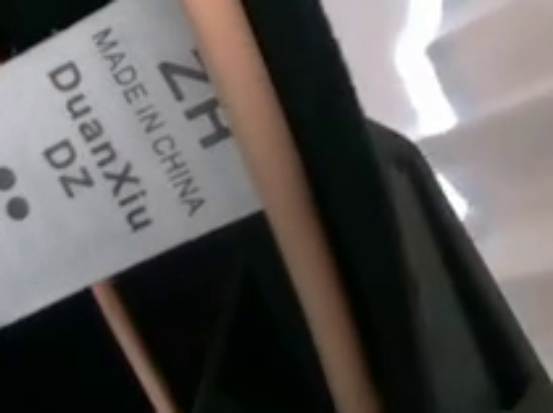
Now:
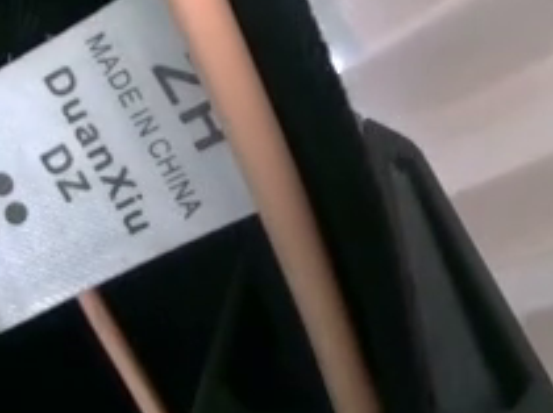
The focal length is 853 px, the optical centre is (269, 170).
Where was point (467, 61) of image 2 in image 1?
out of view
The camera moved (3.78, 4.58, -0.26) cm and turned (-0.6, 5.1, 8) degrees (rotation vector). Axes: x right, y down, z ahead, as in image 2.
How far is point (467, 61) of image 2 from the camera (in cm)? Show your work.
Same point in image 1: out of view, so can't triangulate
Depth ≈ 127.3 cm
